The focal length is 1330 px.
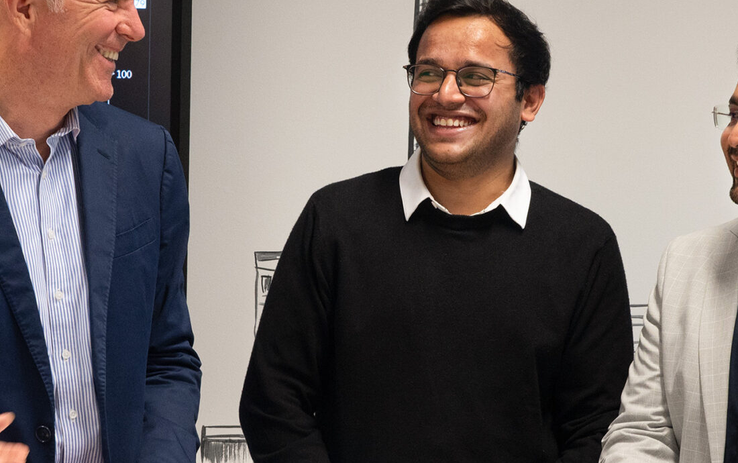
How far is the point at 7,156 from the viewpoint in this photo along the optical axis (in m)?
2.37

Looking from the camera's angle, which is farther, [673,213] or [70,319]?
[673,213]

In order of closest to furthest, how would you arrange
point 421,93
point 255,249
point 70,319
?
1. point 70,319
2. point 421,93
3. point 255,249

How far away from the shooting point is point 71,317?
7.72 ft

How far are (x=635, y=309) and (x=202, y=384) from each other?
1147 mm

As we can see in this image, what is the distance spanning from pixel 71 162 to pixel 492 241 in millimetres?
871

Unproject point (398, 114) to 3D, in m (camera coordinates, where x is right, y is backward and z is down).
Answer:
(0.07, -3.41, -0.30)

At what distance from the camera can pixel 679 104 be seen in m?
3.46

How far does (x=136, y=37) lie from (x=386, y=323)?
75 centimetres

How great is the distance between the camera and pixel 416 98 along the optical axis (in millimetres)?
2798

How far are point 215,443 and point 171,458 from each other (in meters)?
1.03

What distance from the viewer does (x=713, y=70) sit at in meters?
3.46

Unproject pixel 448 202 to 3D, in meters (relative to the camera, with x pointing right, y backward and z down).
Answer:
(0.17, -2.79, -0.06)

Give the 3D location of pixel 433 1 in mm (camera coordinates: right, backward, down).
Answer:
(141, -2935, -503)

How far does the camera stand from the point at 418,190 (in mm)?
2787

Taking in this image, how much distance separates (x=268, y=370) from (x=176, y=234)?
34 cm

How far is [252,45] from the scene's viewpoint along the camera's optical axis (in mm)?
3381

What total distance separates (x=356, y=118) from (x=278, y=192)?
27 centimetres

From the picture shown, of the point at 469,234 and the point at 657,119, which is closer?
the point at 469,234

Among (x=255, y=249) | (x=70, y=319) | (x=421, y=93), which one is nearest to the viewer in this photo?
(x=70, y=319)

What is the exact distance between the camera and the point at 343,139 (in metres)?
3.40

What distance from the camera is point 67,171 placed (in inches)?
95.4
